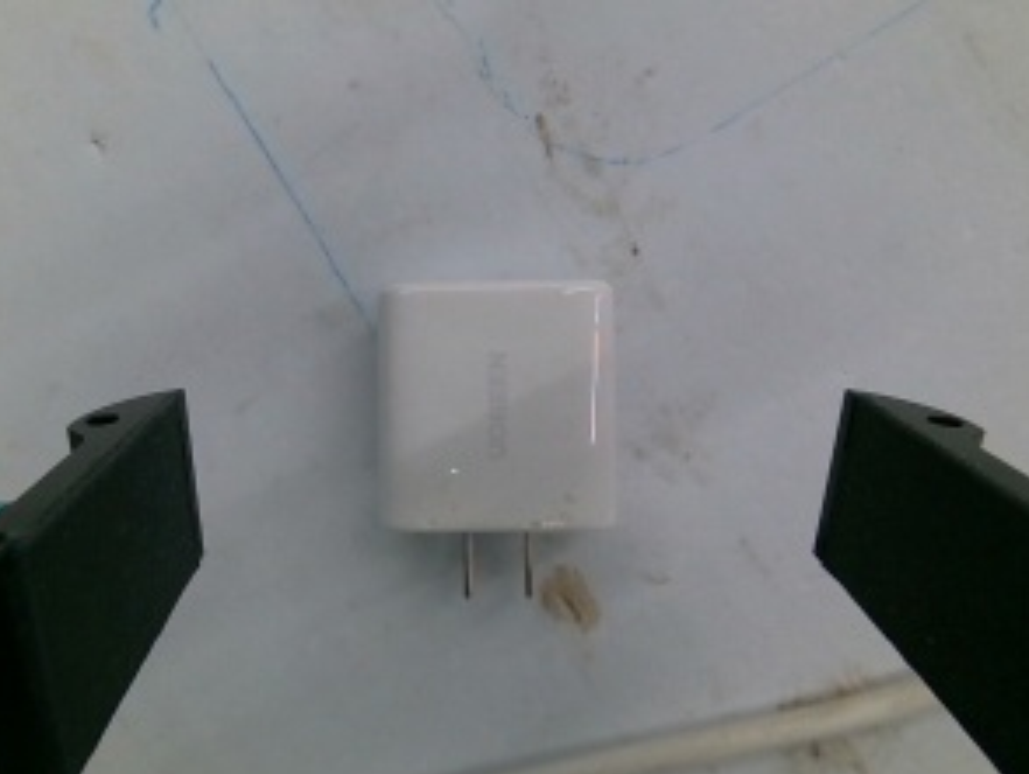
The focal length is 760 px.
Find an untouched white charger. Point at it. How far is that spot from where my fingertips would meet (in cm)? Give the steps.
Where the fingertips would meet: pixel (506, 470), depth ≈ 11.4 cm
Untouched white charger: pixel (495, 348), depth ≈ 14.9 cm
Forward = object depth - fingertip depth = 14.9 - 11.4 = 3.5 cm
Right of the fingertips ≈ 0.1 cm
Down from the fingertips ≈ -2.2 cm
Straight-line distance = √(forward² + right² + down²) = √(3.5² + 0.1² + (-2.2)²) = 4.1 cm
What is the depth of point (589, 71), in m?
0.173
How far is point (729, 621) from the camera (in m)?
0.172
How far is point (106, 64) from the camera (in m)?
0.178
